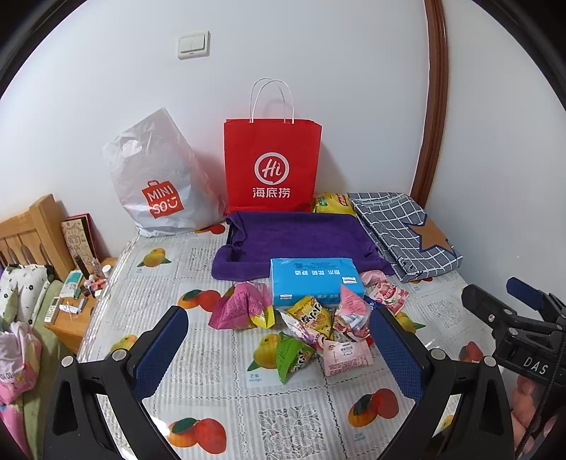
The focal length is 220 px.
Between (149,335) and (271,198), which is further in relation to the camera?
(271,198)

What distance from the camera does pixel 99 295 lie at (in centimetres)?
34.0

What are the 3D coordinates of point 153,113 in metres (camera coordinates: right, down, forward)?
(-0.250, -0.263, 0.321)

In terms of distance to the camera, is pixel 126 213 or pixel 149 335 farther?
pixel 126 213

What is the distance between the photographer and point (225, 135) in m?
0.441

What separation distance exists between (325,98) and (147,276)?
0.658 metres

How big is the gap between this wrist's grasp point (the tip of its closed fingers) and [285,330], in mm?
229

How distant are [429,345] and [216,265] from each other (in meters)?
0.437

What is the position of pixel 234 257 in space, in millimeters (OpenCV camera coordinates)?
(-94, 25, 449)

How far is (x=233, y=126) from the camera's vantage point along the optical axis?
1.412 ft

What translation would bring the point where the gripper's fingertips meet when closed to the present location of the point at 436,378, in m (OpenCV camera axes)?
(0.054, 0.011, -0.081)

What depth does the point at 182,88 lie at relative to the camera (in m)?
0.442

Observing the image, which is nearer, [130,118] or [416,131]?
[130,118]

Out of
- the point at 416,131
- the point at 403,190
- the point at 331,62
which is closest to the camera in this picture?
the point at 331,62

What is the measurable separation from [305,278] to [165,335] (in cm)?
28.6

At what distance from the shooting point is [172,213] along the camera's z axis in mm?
486

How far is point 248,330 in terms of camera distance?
331mm

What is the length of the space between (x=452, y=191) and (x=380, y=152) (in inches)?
11.72

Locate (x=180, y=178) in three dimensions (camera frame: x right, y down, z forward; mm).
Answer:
(-221, -150, 435)

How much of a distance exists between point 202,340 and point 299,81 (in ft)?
2.168

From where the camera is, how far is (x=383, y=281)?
40.9 centimetres

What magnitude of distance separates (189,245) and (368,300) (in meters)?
0.417

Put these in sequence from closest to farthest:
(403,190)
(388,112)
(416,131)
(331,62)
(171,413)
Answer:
1. (171,413)
2. (331,62)
3. (388,112)
4. (416,131)
5. (403,190)

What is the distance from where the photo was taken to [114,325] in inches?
11.65

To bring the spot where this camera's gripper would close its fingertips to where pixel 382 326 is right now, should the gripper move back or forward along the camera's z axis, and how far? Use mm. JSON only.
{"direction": "back", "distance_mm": 38}

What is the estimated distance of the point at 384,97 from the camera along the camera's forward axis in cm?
52.1

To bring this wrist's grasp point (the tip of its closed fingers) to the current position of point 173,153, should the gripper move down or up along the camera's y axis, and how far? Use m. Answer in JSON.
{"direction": "up", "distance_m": 0.231}
